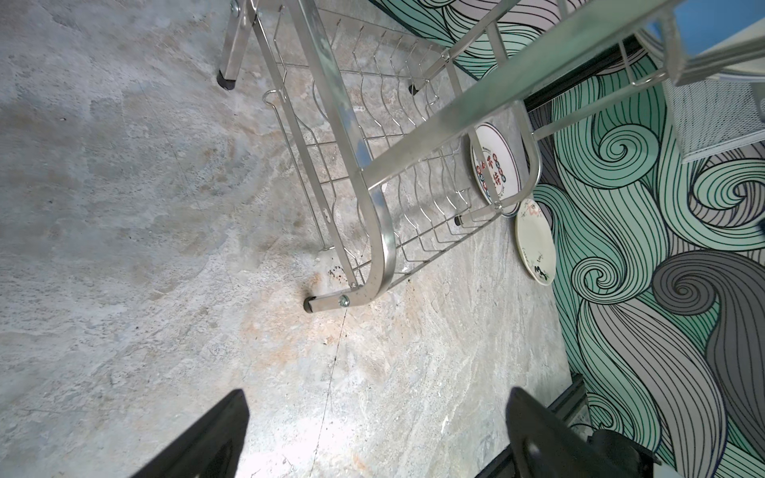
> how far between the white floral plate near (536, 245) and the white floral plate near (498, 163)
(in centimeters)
roughly 21.4 centimetres
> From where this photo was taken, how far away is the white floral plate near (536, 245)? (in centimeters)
roughly 66.4 centimetres
